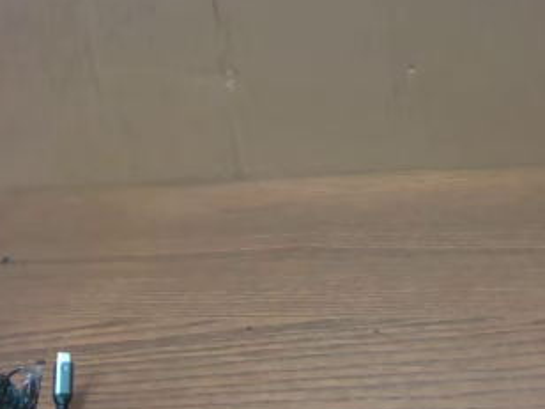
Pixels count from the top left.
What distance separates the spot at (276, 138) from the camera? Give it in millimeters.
635
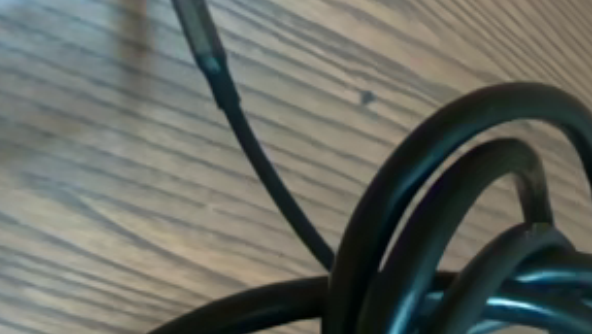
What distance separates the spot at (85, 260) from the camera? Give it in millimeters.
225
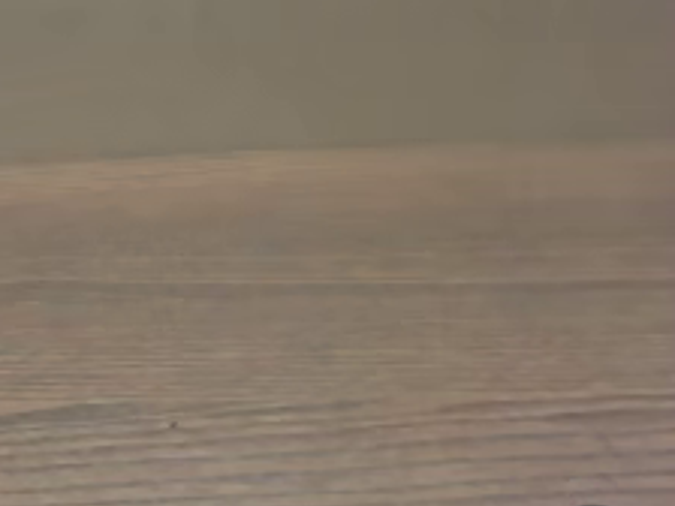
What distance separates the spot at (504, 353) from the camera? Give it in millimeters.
451
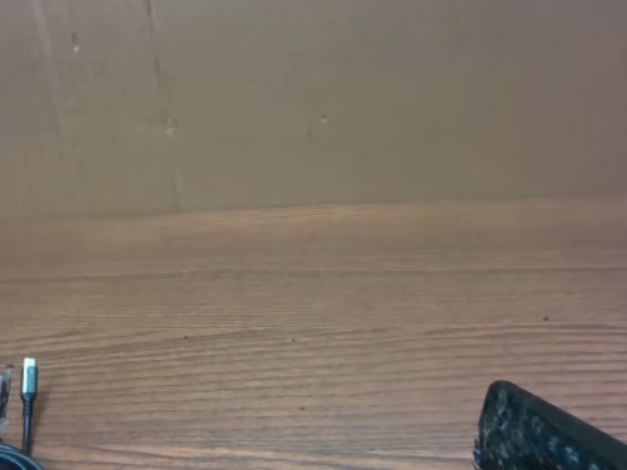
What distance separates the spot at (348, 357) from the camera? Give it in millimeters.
379
